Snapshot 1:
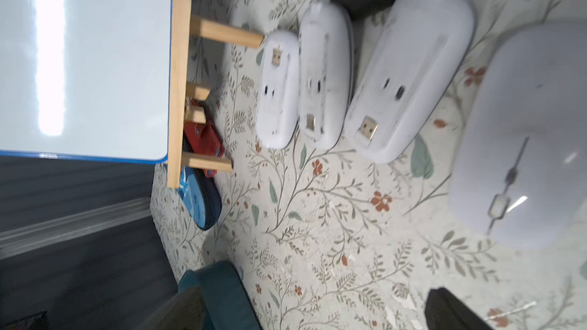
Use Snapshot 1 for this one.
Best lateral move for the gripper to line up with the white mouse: right.
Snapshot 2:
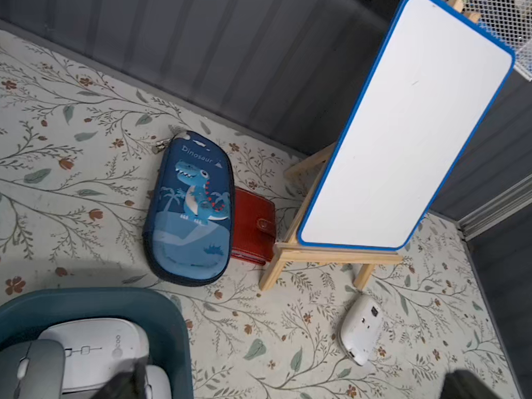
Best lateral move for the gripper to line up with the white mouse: right.
